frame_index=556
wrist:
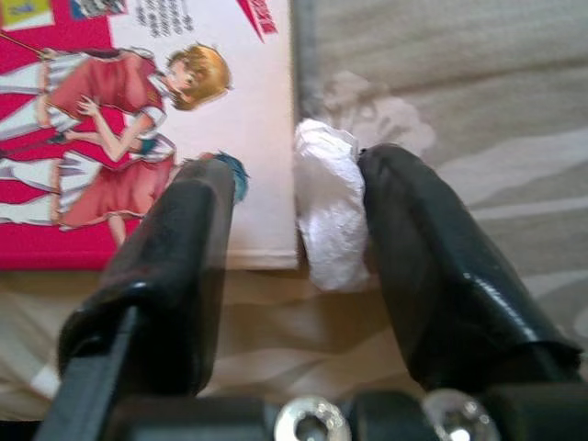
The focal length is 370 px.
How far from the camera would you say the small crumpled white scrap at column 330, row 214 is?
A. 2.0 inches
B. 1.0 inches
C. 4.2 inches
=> C
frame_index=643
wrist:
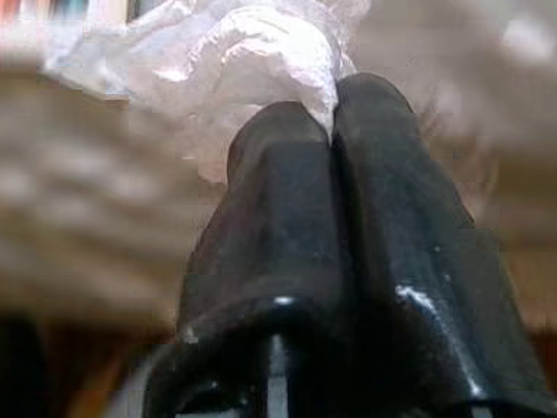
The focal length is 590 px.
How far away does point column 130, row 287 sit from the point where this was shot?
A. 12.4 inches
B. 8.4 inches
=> A
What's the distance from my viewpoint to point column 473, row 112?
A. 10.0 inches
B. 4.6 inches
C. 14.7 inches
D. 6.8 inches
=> A
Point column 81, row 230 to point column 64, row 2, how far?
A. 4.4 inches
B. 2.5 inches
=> A
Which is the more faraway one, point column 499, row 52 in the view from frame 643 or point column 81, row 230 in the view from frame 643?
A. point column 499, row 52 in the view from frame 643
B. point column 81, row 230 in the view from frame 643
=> B
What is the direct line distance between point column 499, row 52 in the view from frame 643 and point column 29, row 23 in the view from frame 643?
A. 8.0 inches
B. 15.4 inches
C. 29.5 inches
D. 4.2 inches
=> A
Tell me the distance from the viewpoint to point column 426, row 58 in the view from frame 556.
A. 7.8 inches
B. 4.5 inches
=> B
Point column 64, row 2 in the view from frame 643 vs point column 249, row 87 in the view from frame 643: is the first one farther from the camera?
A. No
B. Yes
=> B
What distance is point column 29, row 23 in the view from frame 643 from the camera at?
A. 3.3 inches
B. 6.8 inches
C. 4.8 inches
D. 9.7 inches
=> D
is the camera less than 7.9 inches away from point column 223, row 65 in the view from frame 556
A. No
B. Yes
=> B
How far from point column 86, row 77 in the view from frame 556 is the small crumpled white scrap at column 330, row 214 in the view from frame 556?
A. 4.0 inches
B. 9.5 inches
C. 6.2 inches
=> A
